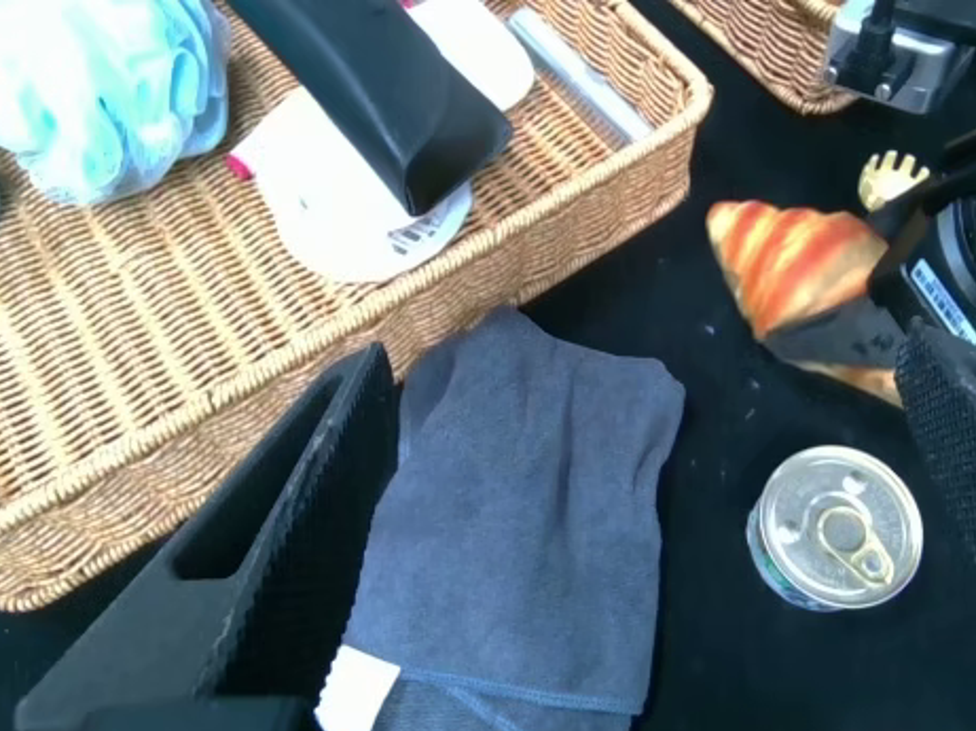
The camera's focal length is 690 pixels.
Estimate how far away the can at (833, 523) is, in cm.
27.9
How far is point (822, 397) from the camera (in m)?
0.34
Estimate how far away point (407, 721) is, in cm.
27.2
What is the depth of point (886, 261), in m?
0.27
